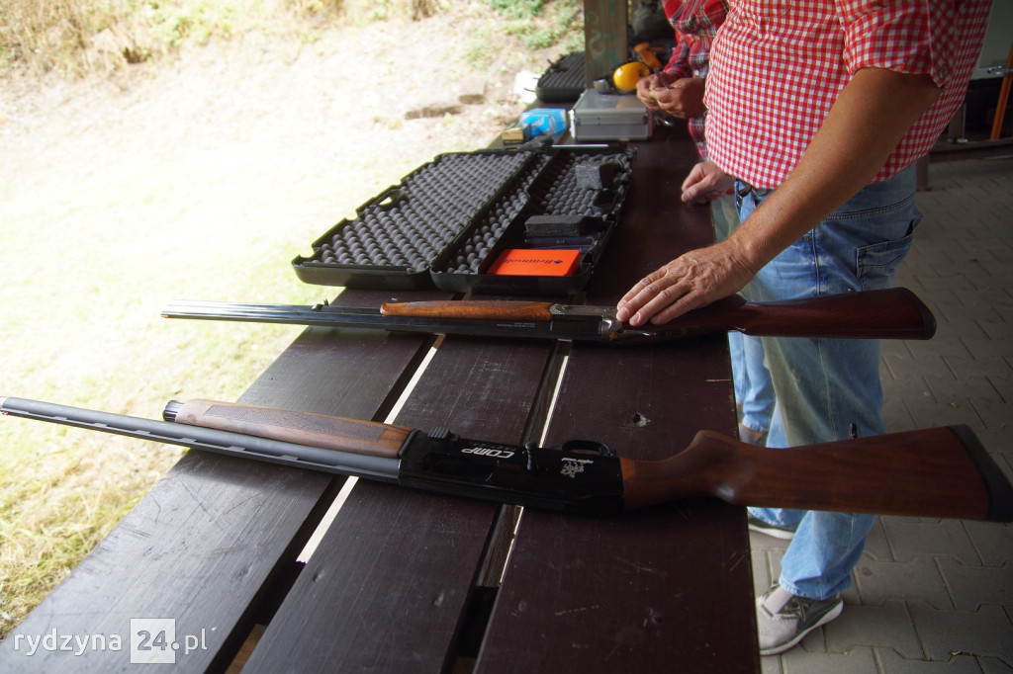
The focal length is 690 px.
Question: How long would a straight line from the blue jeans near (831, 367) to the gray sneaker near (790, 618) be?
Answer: 0.66 m

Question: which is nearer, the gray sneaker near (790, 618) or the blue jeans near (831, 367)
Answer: The blue jeans

